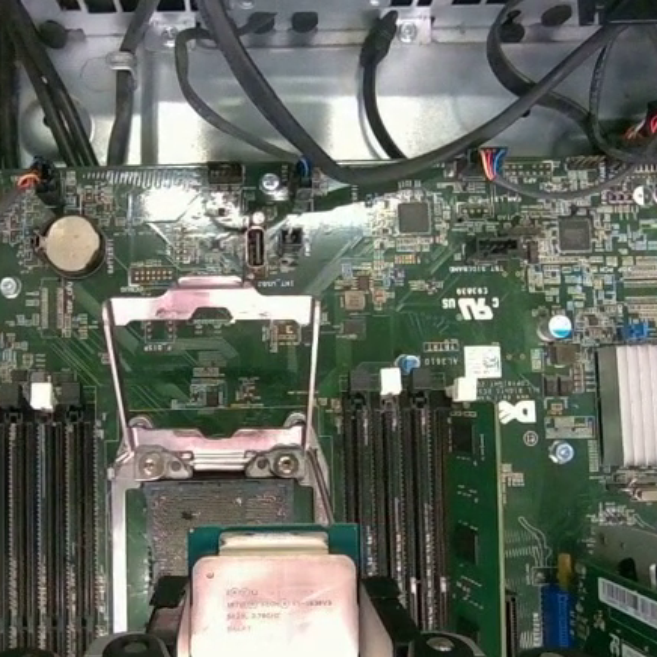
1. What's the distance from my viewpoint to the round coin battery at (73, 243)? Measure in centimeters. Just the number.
21.0
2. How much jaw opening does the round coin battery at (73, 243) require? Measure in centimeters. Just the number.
2.4
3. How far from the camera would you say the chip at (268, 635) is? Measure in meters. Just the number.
0.152
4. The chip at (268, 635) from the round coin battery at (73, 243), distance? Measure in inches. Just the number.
5.6
